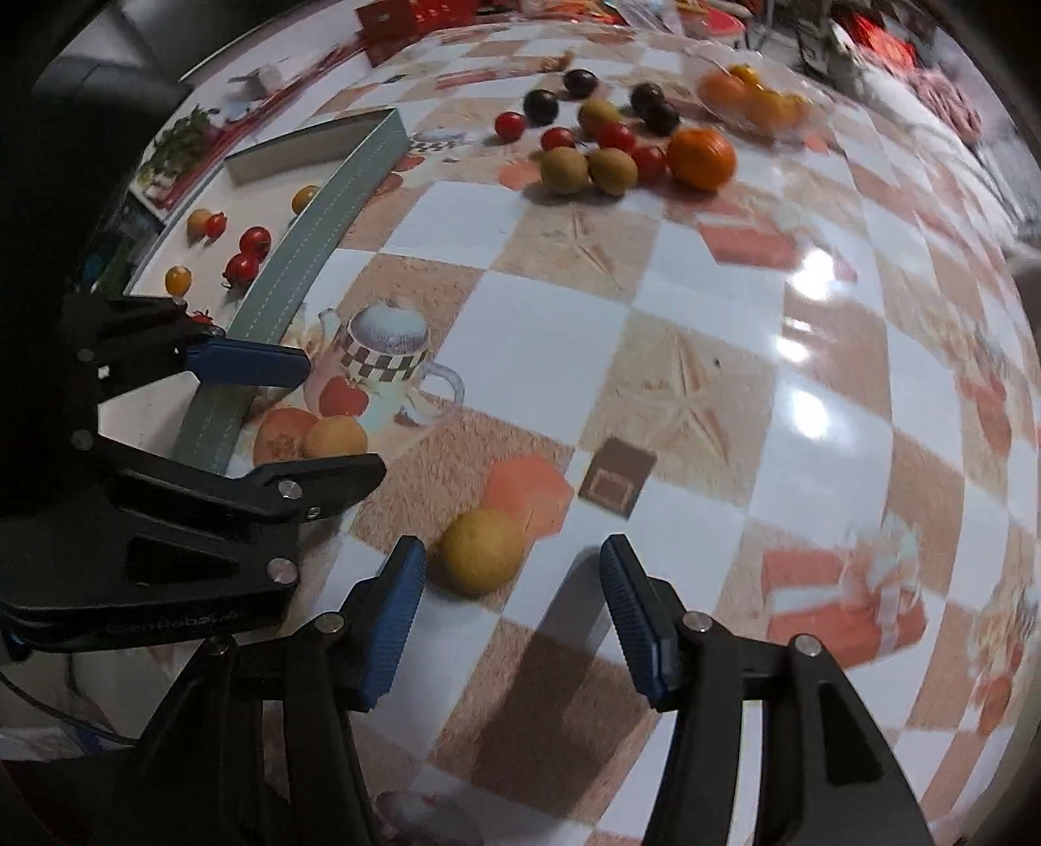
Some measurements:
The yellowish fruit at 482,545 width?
2.5 cm.
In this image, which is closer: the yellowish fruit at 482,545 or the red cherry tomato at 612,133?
The yellowish fruit.
